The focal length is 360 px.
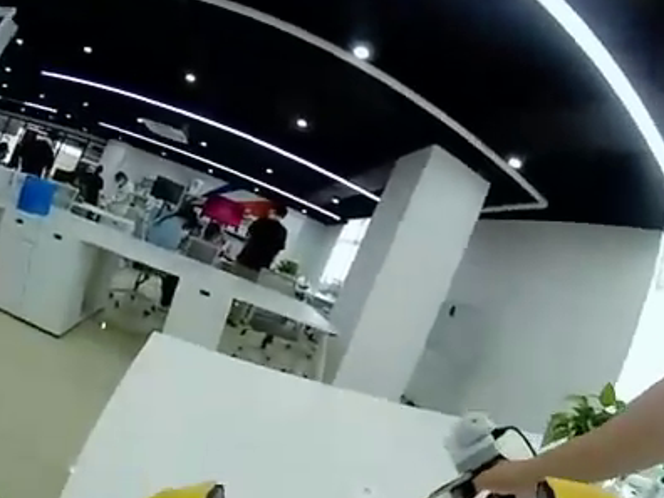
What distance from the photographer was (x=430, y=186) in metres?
2.917

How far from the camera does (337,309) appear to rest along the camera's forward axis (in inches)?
126.33

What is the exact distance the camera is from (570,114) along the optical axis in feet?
6.703

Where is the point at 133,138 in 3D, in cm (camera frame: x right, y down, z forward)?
(-371.3, -223.9, 569.2)

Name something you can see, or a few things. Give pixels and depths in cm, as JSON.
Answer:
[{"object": "potted plant", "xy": [587, 413], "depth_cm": 89.4}]

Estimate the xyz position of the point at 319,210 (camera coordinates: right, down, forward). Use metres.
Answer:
(-0.194, -0.584, 5.341)

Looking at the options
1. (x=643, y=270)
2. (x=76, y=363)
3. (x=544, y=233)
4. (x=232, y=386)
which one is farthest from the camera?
(x=544, y=233)

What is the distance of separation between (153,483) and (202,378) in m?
0.423

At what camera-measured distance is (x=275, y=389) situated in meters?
0.880

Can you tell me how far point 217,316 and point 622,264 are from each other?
10.242 feet

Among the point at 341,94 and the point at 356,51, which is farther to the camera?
the point at 341,94

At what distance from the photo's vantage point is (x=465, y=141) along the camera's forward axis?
2.973 m

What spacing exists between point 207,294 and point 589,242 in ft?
10.263

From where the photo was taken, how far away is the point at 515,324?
2920mm

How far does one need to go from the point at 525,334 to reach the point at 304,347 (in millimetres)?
2208

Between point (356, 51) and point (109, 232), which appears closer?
point (356, 51)

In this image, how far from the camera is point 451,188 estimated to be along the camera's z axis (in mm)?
2974

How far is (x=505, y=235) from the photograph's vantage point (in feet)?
11.684
